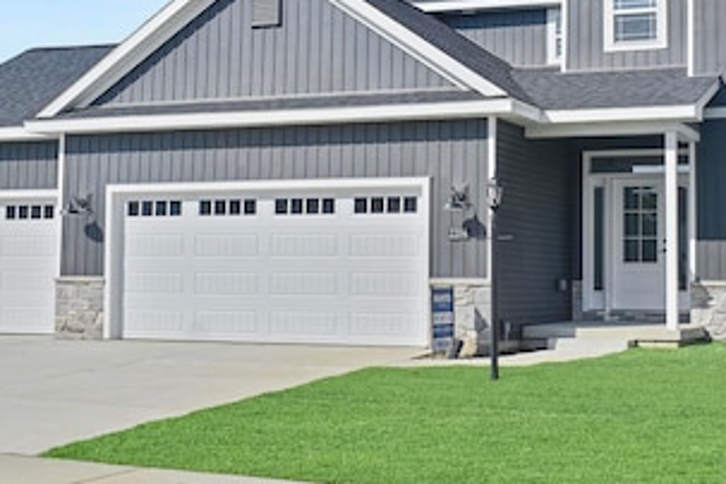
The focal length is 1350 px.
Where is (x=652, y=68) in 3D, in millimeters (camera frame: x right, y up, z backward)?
(4508, 2696, -20701)

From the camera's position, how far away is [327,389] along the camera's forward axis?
571 inches

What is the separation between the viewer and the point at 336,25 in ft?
66.0

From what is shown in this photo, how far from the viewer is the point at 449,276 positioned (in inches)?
738

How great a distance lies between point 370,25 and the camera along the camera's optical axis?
782 inches

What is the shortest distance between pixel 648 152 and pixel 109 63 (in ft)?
27.9

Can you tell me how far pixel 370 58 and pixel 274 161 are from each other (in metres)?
2.08

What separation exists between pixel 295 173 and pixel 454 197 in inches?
103

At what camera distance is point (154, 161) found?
69.1ft

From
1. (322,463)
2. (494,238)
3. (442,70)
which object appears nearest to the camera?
(322,463)

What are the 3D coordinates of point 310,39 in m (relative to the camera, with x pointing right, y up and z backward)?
(-0.79, 3.04, -20.27)

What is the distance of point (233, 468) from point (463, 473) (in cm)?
176

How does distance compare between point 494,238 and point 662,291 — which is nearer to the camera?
point 494,238

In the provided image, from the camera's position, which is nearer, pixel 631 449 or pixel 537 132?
pixel 631 449

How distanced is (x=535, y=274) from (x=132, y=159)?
6.46 meters

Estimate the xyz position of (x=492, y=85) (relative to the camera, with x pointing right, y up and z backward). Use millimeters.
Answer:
(1781, 2161, -18504)

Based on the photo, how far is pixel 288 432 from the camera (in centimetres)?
1187

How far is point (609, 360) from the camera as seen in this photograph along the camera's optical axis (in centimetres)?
1667

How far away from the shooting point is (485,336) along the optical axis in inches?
734

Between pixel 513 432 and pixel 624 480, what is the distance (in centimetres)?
223

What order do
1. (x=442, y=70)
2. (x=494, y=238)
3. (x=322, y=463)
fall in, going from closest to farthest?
(x=322, y=463) < (x=494, y=238) < (x=442, y=70)

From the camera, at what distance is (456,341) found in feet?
60.6

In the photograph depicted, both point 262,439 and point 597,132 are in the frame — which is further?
point 597,132
